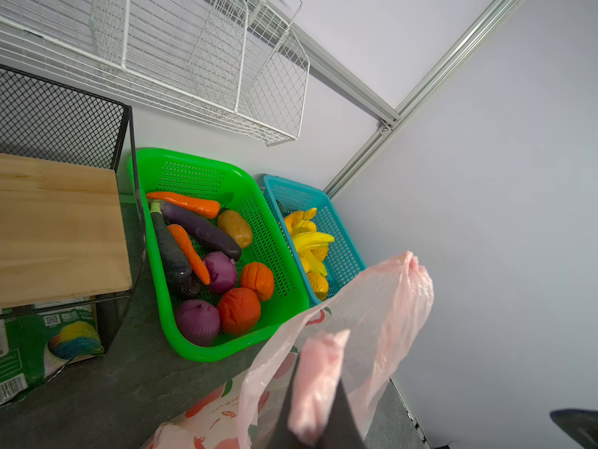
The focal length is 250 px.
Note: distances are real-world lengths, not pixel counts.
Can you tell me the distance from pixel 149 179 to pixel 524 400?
89.9 cm

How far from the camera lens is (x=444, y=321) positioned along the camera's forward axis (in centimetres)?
64.1

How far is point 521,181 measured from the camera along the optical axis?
0.546m

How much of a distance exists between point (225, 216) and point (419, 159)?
0.540 metres

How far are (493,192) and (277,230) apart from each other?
51.6cm

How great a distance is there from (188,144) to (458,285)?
698mm

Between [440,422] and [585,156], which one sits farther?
[440,422]

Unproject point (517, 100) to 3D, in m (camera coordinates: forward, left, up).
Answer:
(0.554, -0.505, 0.268)

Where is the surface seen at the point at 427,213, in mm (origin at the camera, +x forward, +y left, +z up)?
(676, -352, 29)

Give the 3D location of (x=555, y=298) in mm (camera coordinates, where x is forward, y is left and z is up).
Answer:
(506, -538, -144)

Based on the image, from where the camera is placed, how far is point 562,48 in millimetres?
507

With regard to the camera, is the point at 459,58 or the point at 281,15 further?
the point at 459,58

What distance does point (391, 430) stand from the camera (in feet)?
1.825

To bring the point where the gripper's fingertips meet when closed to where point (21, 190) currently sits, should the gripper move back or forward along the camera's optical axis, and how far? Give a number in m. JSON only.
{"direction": "forward", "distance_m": 0.152}

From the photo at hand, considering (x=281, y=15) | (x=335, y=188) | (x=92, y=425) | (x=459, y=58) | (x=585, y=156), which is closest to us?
(x=92, y=425)

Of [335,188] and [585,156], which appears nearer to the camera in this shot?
[585,156]

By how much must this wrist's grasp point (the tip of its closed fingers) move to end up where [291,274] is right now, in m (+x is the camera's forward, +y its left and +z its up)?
(0.425, 0.018, -0.046)

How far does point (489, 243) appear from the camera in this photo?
0.583m

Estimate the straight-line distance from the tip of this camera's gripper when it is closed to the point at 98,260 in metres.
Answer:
0.249

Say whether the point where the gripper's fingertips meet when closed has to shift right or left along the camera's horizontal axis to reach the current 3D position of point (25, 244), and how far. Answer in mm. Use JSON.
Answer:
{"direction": "left", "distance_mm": 236}

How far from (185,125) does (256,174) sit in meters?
0.224

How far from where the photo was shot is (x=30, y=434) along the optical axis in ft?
0.908

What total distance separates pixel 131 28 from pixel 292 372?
42.7 centimetres

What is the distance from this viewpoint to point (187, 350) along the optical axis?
320 mm

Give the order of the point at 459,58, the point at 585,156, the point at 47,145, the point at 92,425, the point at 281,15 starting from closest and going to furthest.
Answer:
the point at 47,145
the point at 92,425
the point at 281,15
the point at 585,156
the point at 459,58

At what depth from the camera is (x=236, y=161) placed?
60.6 cm

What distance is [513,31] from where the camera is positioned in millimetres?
561
